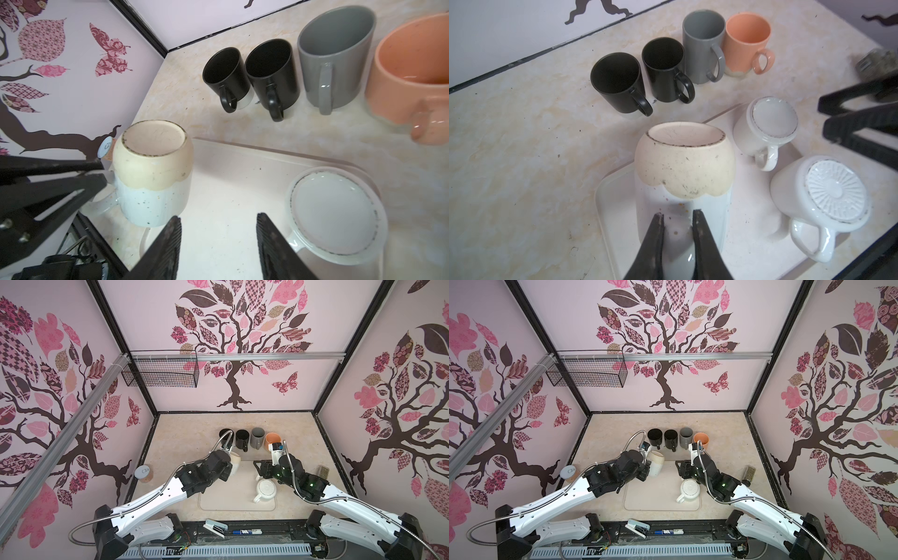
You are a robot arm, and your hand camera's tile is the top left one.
Query: Report the depth value at the inverted white mug near (332, 213). Answer in centimetres.
Result: 15.0cm
Query: How far is the inverted white mug near (332, 213) laterally from where the fingertips are, in centimetres?
Result: 11.1cm to the right
